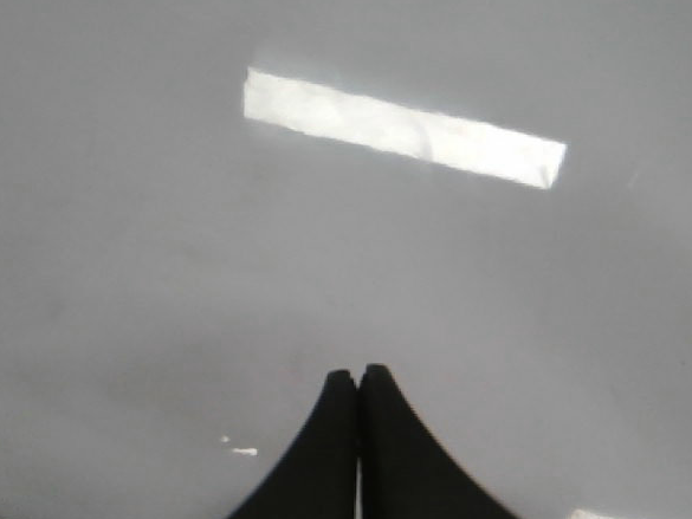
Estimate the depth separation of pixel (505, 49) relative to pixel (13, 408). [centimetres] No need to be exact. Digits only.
4
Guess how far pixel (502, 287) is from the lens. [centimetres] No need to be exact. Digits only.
20
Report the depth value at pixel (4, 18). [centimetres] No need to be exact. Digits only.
21
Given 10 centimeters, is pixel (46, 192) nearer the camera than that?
No.
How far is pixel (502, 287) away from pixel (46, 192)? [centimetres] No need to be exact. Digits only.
16
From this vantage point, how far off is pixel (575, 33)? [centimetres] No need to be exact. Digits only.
22
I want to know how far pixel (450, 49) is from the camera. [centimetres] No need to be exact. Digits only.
22
